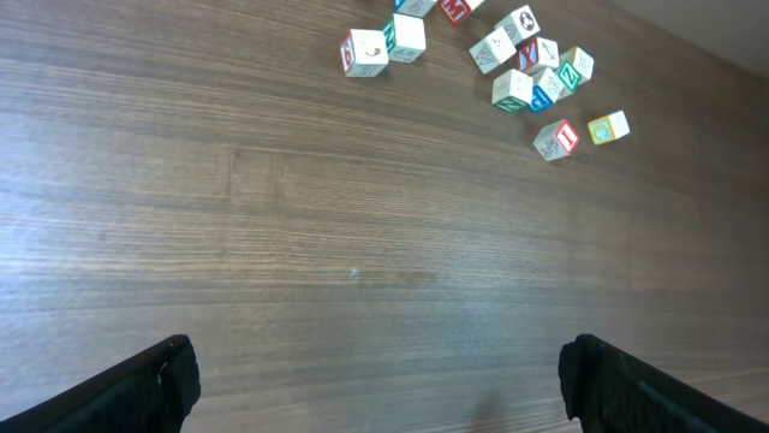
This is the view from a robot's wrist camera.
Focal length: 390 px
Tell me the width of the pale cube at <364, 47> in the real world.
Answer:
About 4.0 cm.
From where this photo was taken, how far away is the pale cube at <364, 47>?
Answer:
About 33.0 cm.
